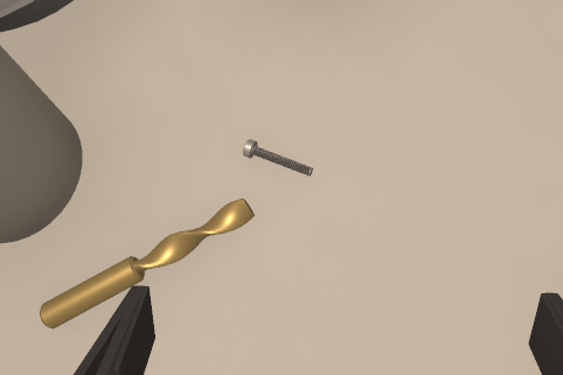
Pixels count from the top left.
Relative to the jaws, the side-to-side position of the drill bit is 3 inches to the left.
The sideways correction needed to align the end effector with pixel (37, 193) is 4 inches to the left.
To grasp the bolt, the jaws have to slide left.
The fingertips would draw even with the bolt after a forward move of 4 inches.
